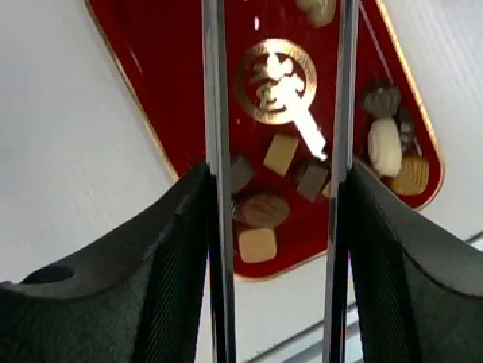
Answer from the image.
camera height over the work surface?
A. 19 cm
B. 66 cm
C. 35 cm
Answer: C. 35 cm
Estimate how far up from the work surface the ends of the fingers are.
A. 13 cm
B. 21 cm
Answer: B. 21 cm
